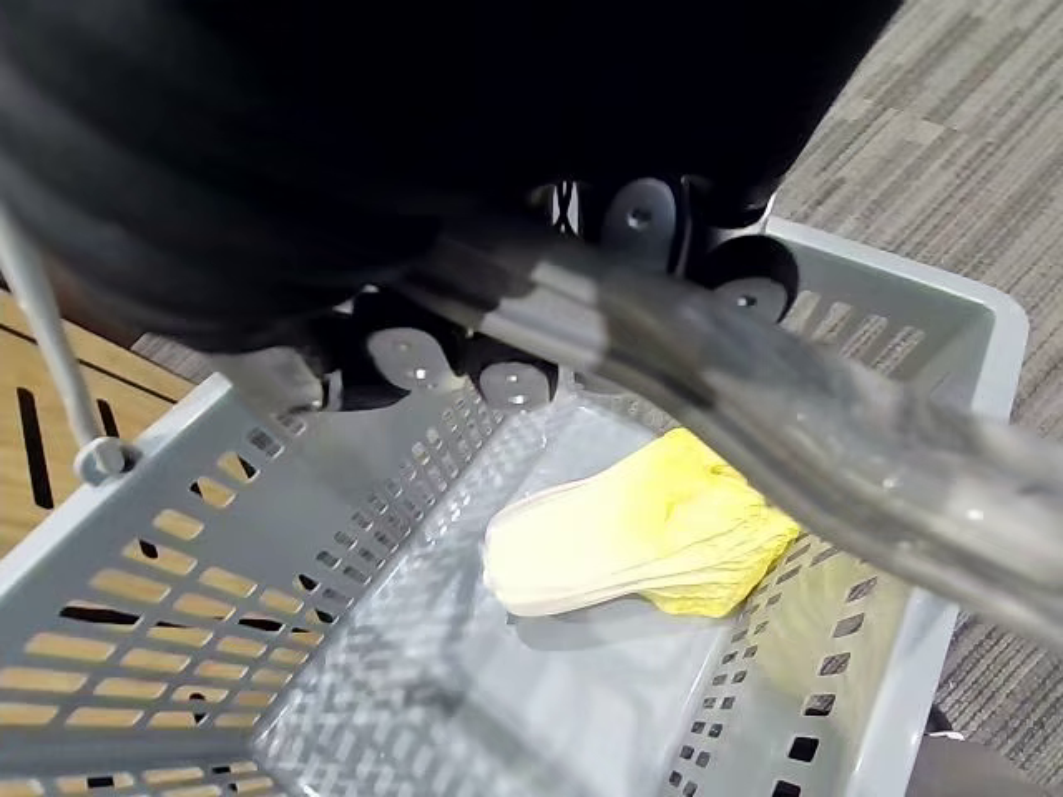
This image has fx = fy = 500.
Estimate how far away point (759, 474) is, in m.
0.073
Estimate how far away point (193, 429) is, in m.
0.190
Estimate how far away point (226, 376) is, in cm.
8.5
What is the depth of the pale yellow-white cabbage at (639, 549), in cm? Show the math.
True size ≈ 9.0 cm
Edges: (603, 470), (669, 613)
Size in the image = √((669 − 603)² + (613 − 470)²) = 157 px
Distance from the camera = focal length × true size ÷ size in the image = 500 × 9.0 ÷ 157 = 28.7 cm
